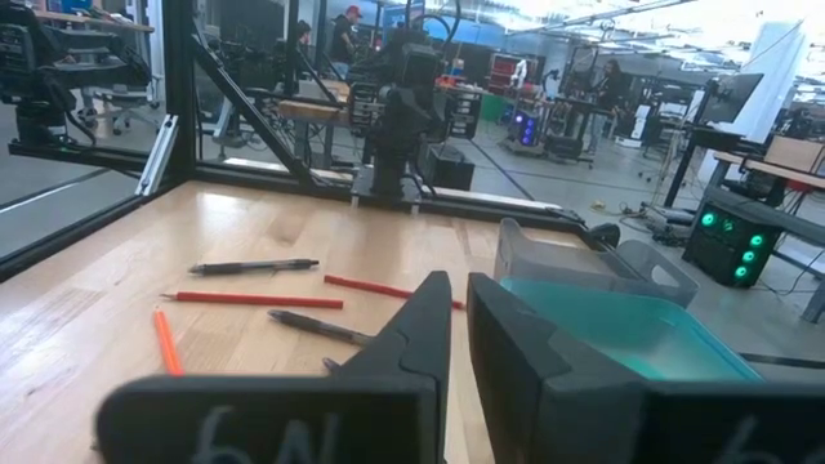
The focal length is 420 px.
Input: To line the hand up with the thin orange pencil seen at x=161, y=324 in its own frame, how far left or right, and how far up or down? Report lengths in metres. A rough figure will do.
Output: left: 0.23 m; down: 0.15 m
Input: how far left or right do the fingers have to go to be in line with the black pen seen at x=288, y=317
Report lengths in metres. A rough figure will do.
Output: left: 0.13 m
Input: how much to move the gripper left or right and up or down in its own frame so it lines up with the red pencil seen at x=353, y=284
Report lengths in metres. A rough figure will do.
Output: left: 0.08 m; down: 0.17 m
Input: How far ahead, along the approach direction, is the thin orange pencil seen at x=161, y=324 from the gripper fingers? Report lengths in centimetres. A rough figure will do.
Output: 22 cm
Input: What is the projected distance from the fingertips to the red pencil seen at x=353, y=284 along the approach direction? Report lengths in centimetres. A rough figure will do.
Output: 33 cm
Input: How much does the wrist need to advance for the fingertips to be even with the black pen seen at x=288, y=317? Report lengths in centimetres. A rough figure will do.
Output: 25 cm
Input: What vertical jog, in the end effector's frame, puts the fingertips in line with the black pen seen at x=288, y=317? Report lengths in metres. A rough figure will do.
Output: down: 0.16 m
